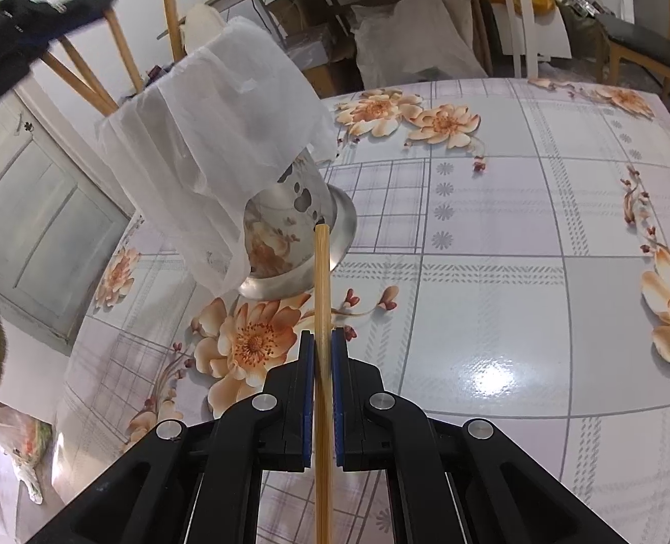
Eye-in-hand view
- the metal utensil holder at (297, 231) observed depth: 8 in
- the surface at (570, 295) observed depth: 6 in
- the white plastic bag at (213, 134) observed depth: 5 in
